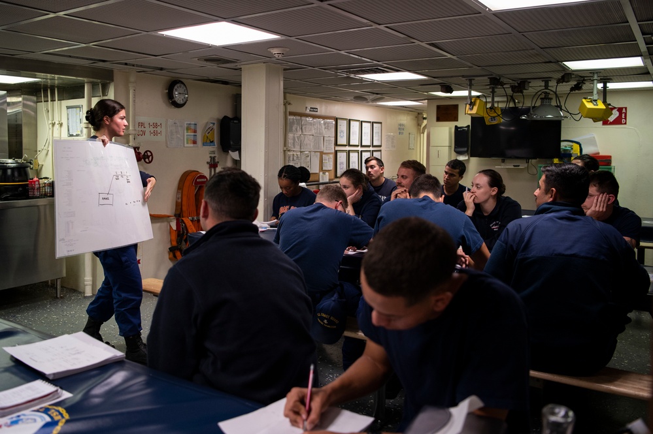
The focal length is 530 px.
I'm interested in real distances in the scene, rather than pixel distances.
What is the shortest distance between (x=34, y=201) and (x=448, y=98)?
19.2 feet

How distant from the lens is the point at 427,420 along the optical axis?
105cm

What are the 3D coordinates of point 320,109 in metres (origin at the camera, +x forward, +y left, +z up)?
(8.29, 0.09, 1.68)

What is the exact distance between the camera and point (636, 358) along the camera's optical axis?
399 centimetres

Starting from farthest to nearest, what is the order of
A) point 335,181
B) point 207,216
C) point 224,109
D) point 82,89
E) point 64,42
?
point 335,181 > point 224,109 > point 82,89 > point 64,42 > point 207,216

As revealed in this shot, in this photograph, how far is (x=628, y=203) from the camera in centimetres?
710

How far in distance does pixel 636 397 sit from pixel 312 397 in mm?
1759

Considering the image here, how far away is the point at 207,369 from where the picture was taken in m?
1.62

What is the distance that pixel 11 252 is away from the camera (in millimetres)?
4996

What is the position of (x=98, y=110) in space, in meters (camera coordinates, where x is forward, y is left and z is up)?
(3.65, 1.57, 0.73)

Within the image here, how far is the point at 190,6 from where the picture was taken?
3164 mm

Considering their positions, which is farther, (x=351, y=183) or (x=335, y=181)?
(x=335, y=181)

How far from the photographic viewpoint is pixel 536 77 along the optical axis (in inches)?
241

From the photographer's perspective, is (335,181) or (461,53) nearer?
(461,53)

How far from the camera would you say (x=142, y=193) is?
404cm

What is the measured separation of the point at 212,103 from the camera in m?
6.56

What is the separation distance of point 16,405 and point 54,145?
8.10 feet

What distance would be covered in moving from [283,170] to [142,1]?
2.19 meters

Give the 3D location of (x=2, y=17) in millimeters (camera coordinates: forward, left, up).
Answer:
(3389, 2066, 1270)

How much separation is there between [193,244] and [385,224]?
182 centimetres

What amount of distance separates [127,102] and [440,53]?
322cm

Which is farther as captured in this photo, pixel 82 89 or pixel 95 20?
pixel 82 89

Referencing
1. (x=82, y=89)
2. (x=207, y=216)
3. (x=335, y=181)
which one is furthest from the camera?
(x=335, y=181)
